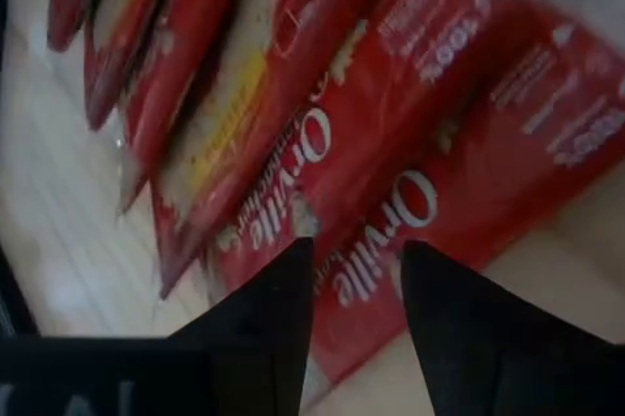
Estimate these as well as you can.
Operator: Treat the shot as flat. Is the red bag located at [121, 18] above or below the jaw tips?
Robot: above
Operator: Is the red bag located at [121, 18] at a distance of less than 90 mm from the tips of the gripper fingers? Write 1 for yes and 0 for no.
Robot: 0
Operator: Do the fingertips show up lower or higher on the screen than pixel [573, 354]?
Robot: higher
